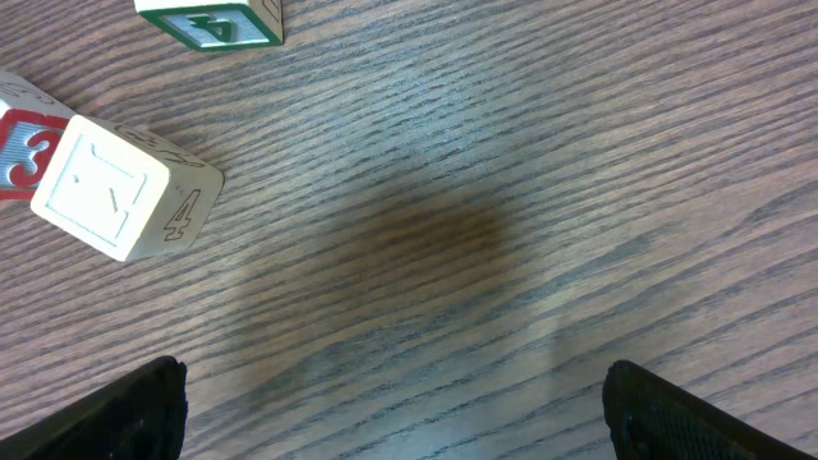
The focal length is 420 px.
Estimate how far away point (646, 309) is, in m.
0.134
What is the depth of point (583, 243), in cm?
13.3
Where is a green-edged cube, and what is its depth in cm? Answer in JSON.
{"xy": [214, 24], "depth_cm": 11.7}
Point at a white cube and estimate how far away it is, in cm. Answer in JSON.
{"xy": [129, 191], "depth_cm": 10.9}
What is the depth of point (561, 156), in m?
0.132
